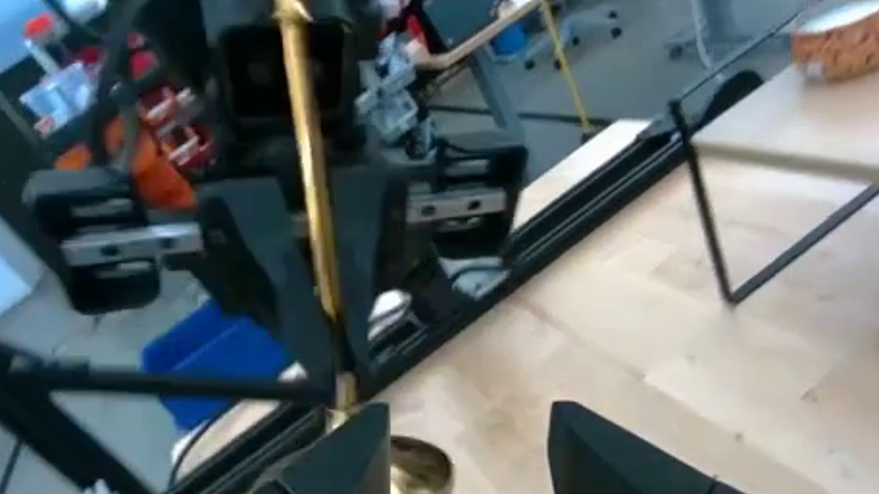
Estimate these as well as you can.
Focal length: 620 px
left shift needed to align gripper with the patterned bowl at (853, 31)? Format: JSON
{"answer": false}
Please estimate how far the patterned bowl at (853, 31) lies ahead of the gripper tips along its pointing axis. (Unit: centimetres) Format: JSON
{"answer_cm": 30.7}
